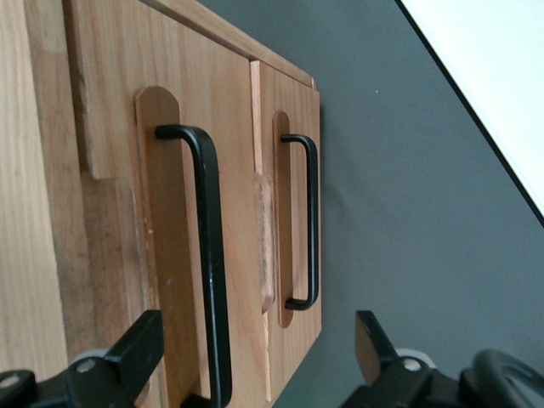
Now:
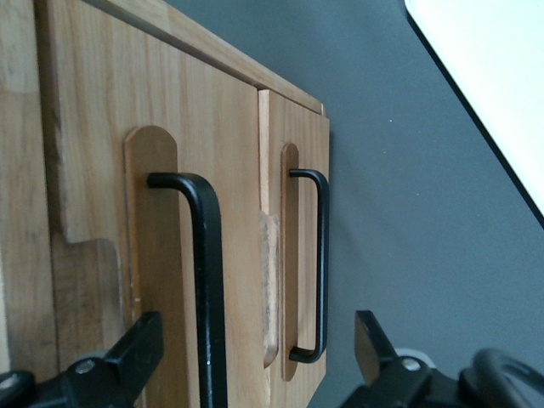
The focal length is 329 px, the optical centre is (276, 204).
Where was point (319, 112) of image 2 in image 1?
[309, 85]
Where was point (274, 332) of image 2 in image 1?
[271, 284]
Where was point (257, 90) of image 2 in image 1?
[249, 61]
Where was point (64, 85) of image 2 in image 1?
[85, 48]
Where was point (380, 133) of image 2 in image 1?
[367, 104]
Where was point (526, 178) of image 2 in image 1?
[501, 141]
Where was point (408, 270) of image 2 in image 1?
[395, 232]
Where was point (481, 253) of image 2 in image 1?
[461, 212]
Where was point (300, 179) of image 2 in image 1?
[291, 145]
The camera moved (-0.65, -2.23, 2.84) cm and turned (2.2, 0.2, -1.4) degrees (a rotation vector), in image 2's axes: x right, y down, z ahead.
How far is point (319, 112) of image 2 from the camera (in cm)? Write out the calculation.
Same point in image 1: (309, 85)
Lens distortion: small
Corrected for the turn = (309, 85) rotated by (-2.2, -0.2, 1.4) degrees = (310, 100)
Disparity in y = 100 - 112 = -12 px
Pixels from centre = 100 - 204 = -104 px
Depth = (focal length × move down - pixels from centre × move ahead) / disparity = (329 × (-2.23) - (-104) × 2.84) / (-12) = (-733.67 - (-295.36)) / (-12) = -438.31 / (-12) = 36.5 cm
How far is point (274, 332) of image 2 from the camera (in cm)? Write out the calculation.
Same point in image 1: (271, 284)
Lens distortion: small
Corrected for the turn = (271, 284) rotated by (-2.2, -0.2, 1.4) degrees = (268, 297)
Disparity in y = 297 - 332 = -35 px
Pixels from centre = 297 - 204 = 93 px
Depth = (focal length × move down - pixels from centre × move ahead) / disparity = (329 × (-2.23) - 93 × 2.84) / (-35) = (-733.67 - 264.12) / (-35) = -997.79 / (-35) = 28.5 cm
